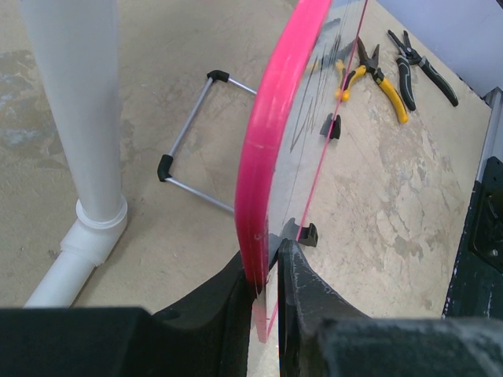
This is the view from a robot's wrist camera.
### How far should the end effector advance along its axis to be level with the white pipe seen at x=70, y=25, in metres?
approx. 0.027 metres

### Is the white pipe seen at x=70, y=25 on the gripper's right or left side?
left

